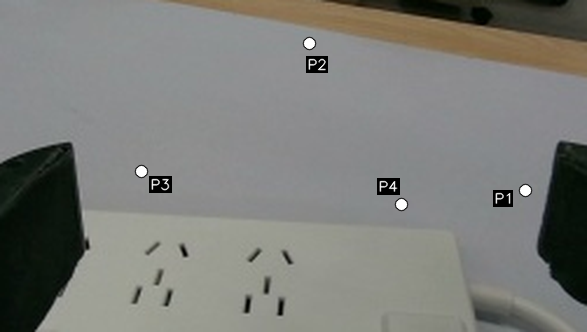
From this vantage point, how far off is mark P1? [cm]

27.0 centimetres.

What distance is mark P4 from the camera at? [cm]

26.4 centimetres.

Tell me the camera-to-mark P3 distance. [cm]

28.8 centimetres.

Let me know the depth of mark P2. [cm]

39.7 centimetres.

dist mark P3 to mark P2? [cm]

17.9 centimetres.

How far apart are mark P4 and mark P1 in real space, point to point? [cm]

6.5 centimetres.

